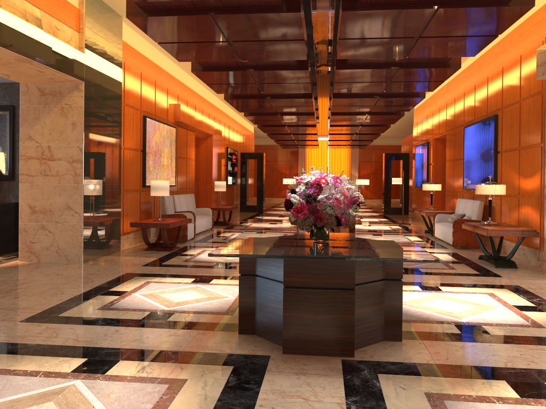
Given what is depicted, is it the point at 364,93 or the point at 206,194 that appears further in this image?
the point at 206,194

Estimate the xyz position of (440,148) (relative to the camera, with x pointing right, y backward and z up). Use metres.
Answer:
(5.04, -14.21, 1.12)

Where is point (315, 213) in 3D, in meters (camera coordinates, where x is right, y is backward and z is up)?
(0.35, -3.86, -0.23)

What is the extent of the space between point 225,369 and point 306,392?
0.61 meters

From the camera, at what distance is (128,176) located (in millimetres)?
8864

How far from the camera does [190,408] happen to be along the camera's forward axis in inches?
103

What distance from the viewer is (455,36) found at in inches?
256

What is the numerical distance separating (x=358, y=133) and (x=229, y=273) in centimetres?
1436

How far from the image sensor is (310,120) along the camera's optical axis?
15.4m

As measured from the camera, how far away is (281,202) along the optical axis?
29585 millimetres

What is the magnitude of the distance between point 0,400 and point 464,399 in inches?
105

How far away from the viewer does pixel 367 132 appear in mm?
18688

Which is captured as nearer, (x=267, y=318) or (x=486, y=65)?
(x=267, y=318)

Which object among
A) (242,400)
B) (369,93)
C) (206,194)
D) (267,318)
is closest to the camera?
(242,400)

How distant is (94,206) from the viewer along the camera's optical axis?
7467 millimetres

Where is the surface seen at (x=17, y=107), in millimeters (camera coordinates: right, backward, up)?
(-4518, -8349, 1386)

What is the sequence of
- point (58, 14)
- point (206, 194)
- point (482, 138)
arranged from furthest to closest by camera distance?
1. point (206, 194)
2. point (482, 138)
3. point (58, 14)

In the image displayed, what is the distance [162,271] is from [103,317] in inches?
87.3

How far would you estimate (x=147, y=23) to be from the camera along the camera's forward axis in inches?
238

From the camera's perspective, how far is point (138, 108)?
9.38 meters

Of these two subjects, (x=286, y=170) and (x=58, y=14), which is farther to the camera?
(x=286, y=170)

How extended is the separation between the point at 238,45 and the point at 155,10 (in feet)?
4.98

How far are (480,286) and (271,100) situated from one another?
7.28 meters
